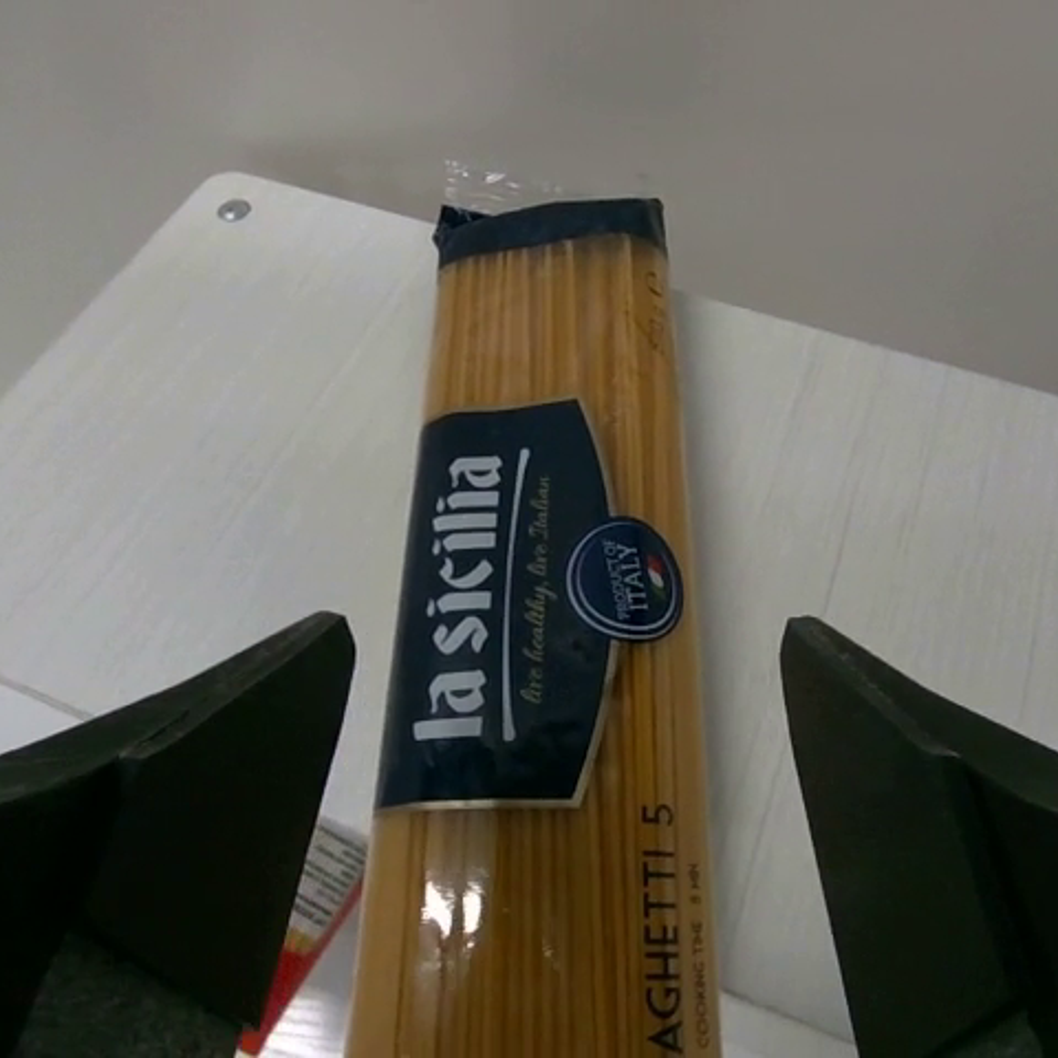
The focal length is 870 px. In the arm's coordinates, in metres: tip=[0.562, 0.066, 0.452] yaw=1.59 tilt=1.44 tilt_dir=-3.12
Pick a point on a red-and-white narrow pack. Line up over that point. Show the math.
Red-and-white narrow pack: pixel (325, 893)
Going straight down, the gripper lands at: (572, 720)
Error right in the picture ≈ -0.138 m
Error up in the picture ≈ 0.012 m (as if seen from straight overhead; perspective puts the point's pixel below the landing spot)
Picture right, in the arm's axes = (cos(yaw), sin(yaw)) = (cos(1.59), sin(1.59)) = (-0.019, 1.000)
Picture up, in the arm's axes = (-sin(yaw), cos(yaw)) = (-1.000, -0.019)
Move = error right · picture right + error up · picture up = -0.138 · (-0.019, 1.000) + 0.012 · (-1.000, -0.019) = (-0.009, -0.138) m
New position = tip + move = (0.562, 0.066) + (-0.009, -0.138) = (0.553, -0.072) m
Length of the move = √((-0.009)² + (-0.138)²) = 0.138 m
Lined up already (within 0.02 m)? 0.138 ≥ 0.02, so no
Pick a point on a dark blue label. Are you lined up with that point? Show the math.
Dark blue label: pixel (534, 728)
Going straight down, the gripper lands at: (572, 720)
Error right in the picture ≈ -0.008 m
Error up in the picture ≈ -0.002 m
Picture right, in the arm's axes = (cos(yaw), sin(yaw)) = (cos(1.59), sin(1.59)) = (-0.019, 1.000)
Picture up, in the arm's axes = (-sin(yaw), cos(yaw)) = (-1.000, -0.019)
Move = error right · picture right + error up · picture up = -0.008 · (-0.019, 1.000) + (-0.002) · (-1.000, -0.019) = (0.002, -0.008) m
New position = tip + move = (0.562, 0.066) + (0.002, -0.008) = (0.564, 0.058) m
Length of the move = √(0.002² + (-0.008)²) = 0.008 m
Lined up (within 0.02 m)? 0.008 < 0.02, so yes
